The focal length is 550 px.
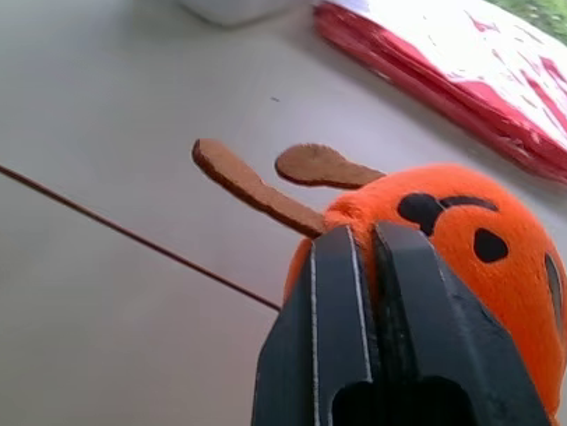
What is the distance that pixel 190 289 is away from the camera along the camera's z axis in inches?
8.05

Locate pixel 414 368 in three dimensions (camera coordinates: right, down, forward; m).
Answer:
(0.015, 0.018, 0.063)

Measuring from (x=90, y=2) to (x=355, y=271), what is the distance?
0.289 m

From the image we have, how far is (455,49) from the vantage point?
383 millimetres

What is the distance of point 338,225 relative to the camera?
11.0 cm

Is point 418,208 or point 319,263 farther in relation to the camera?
point 418,208

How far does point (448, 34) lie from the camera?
0.397 meters

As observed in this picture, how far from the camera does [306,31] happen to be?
38.3 cm

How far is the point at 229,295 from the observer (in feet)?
0.685

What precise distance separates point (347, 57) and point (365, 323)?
32.9 centimetres

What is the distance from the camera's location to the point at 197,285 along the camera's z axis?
0.207 meters

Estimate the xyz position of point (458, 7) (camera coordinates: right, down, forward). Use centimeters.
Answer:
(14.6, -17.1, 45.1)

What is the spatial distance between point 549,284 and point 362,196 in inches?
1.82

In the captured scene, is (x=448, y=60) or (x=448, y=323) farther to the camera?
(x=448, y=60)

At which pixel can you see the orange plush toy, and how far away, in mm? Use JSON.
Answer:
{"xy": [478, 254], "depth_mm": 117}

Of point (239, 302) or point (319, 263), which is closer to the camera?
point (319, 263)

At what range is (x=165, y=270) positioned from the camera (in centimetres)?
20.6

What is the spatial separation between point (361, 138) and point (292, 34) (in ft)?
0.339
